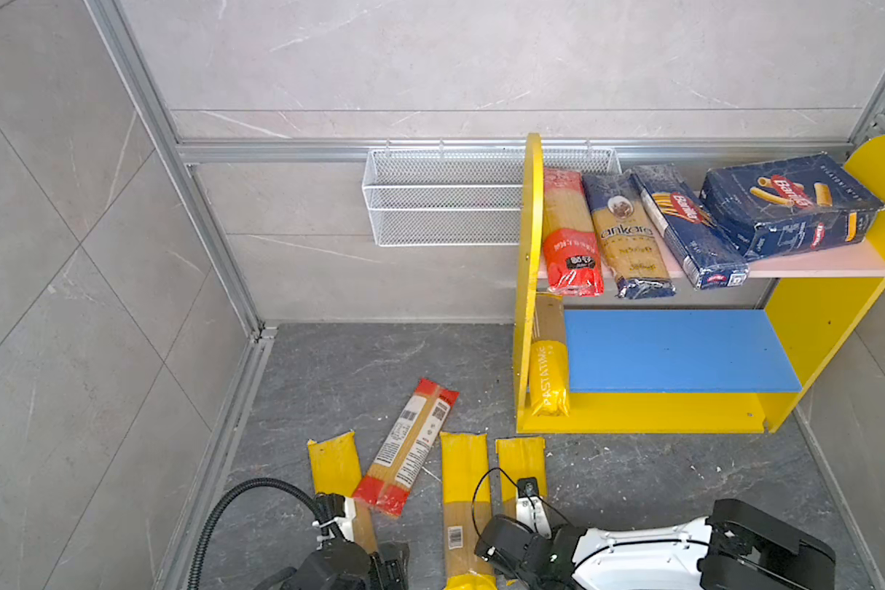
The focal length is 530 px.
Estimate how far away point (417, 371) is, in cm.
113.8
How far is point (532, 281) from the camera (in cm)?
74.5
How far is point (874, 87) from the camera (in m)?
0.868
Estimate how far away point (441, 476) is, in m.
0.969
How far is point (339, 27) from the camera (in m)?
0.792
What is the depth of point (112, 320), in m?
0.842
